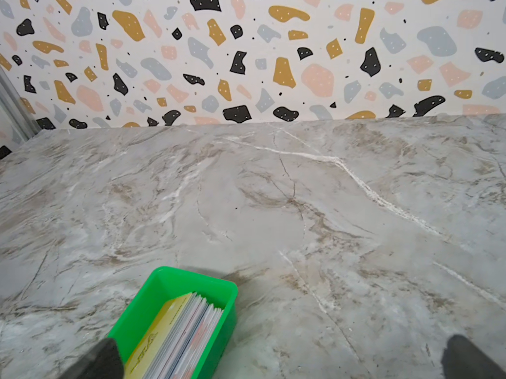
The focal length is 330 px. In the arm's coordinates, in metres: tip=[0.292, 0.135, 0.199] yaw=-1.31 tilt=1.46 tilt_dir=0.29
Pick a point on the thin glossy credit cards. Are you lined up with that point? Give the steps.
Thin glossy credit cards: pixel (172, 348)
Spot straight below the gripper: below the image
Gap right in the image ≈ -0.119 m
Gap up in the image ≈ 0.093 m
Image right, in the arm's axes = (cos(yaw), sin(yaw)) = (cos(-1.31), sin(-1.31)) = (0.258, -0.966)
Image up, in the arm's axes = (-sin(yaw), cos(yaw)) = (0.966, 0.258)
Move = gap right * image right + gap up * image up = -0.119 * (0.258, -0.966) + 0.093 * (0.966, 0.258) = (0.059, 0.139) m
Goal = tip + move = (0.292, 0.135) + (0.059, 0.139) = (0.351, 0.274) m
Length of the move = sqrt(0.059^2 + 0.139^2) = 0.151 m
Lined up (within 0.02 m)? 0.151 >= 0.02, so no
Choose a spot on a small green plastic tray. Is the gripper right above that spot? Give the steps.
Small green plastic tray: pixel (191, 279)
Spot straight below the gripper: below the image
Gap right in the image ≈ -0.116 m
Gap up in the image ≈ 0.153 m
Image right, in the arm's axes = (cos(yaw), sin(yaw)) = (cos(-1.31), sin(-1.31)) = (0.258, -0.966)
Image up, in the arm's axes = (-sin(yaw), cos(yaw)) = (0.966, 0.258)
Move = gap right * image right + gap up * image up = -0.116 * (0.258, -0.966) + 0.153 * (0.966, 0.258) = (0.118, 0.152) m
Goal = tip + move = (0.292, 0.135) + (0.118, 0.152) = (0.410, 0.287) m
Length of the move = sqrt(0.118^2 + 0.152^2) = 0.192 m
Lined up (within 0.02 m)? 0.192 >= 0.02, so no
